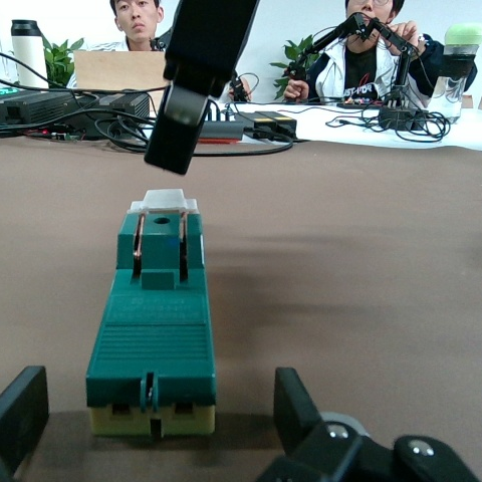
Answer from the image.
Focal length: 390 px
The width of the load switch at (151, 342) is 4.3cm.
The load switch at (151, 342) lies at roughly 14.4cm from the camera.
